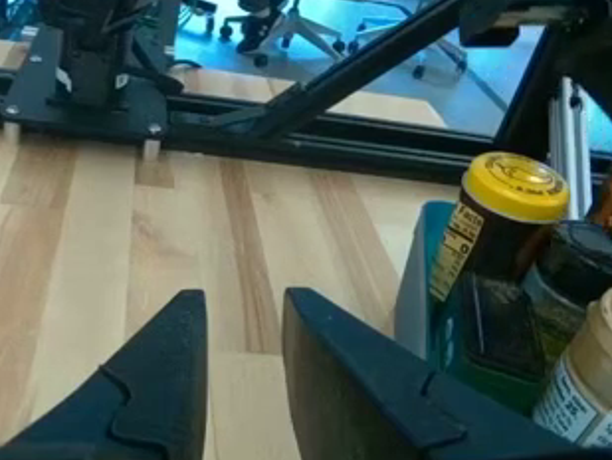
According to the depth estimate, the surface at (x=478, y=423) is sixty-seven millimetres from the camera.
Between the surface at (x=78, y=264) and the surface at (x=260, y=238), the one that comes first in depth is the surface at (x=78, y=264).
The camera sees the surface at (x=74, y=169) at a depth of four hundred forty-seven millimetres.
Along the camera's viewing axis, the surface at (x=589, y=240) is three hundred twelve millimetres out.
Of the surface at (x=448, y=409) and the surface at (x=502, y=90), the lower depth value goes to the surface at (x=448, y=409).
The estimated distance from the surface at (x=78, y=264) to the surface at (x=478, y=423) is three hundred thirty-five millimetres.
